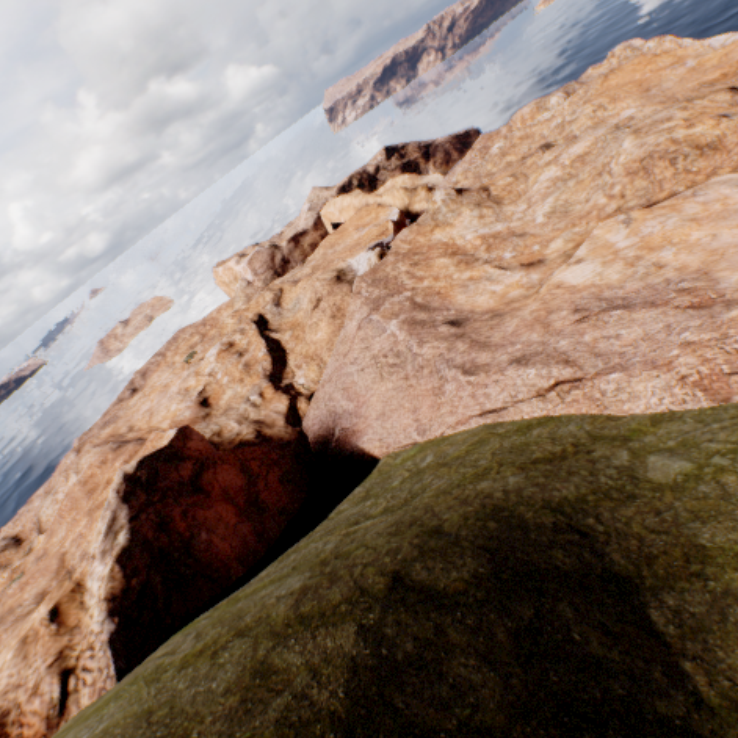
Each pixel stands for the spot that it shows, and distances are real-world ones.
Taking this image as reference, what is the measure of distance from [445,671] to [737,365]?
1401 centimetres

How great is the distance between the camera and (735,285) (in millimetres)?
19062

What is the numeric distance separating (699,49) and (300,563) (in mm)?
48150

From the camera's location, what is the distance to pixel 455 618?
33.4 ft

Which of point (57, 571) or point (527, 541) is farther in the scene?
point (57, 571)

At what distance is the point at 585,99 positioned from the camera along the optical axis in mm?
43451

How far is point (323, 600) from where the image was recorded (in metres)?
11.7

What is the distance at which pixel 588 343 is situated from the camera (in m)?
21.4

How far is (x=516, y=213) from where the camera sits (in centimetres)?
3751

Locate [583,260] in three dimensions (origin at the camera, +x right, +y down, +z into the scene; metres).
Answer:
(10.90, -5.63, 26.10)

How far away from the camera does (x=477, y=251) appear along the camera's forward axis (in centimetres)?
3638

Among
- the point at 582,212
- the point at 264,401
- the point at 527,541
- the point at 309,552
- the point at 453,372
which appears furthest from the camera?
the point at 264,401

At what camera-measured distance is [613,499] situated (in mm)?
14305

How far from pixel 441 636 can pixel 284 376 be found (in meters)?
33.6

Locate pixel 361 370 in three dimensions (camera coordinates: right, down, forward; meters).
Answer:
(-0.62, -0.01, 33.56)

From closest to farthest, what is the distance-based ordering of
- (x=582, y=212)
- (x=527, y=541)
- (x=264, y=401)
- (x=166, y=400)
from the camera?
(x=527, y=541) < (x=582, y=212) < (x=264, y=401) < (x=166, y=400)

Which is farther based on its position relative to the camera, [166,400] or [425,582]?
[166,400]

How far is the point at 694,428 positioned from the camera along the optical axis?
16.2 metres

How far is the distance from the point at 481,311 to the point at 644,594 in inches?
791

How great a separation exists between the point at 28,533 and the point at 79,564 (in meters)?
28.6

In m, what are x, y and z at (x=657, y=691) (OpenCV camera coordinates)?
(4.60, 5.15, 8.88)

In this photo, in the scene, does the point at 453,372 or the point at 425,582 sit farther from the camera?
the point at 453,372

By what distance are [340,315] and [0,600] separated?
92.1 feet
